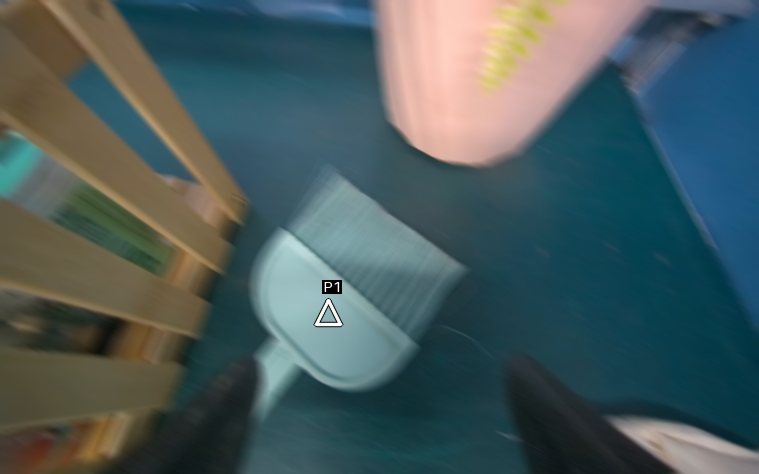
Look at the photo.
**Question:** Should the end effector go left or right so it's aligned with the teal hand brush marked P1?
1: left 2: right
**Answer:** 1

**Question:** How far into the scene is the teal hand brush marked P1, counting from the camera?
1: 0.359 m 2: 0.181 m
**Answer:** 2

